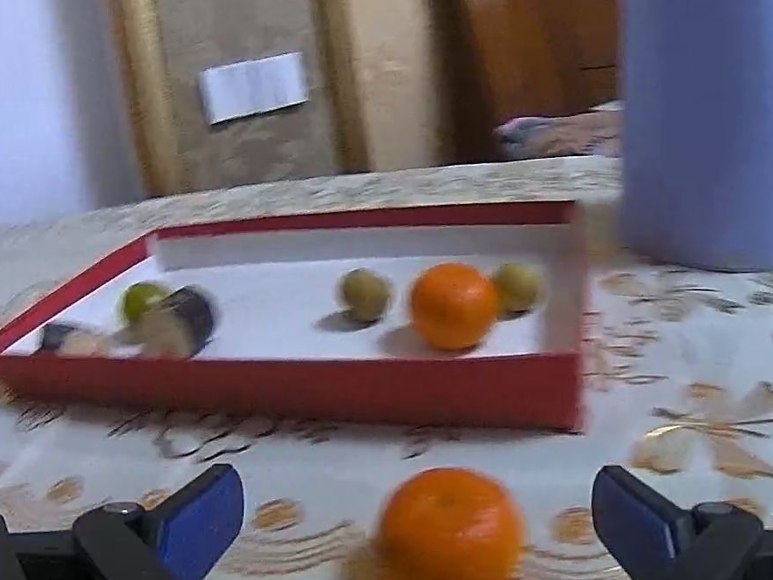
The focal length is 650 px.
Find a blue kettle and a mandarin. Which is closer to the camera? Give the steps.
Blue kettle: pixel (723, 93), depth ≈ 33.8 cm
Mandarin: pixel (449, 538), depth ≈ 17.1 cm
Comparison: 17.1 < 33.8
Closer to the camera: mandarin
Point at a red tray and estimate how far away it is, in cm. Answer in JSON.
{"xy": [297, 385], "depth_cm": 26.8}
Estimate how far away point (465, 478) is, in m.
0.191
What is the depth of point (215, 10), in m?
0.967
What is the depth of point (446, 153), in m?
1.344
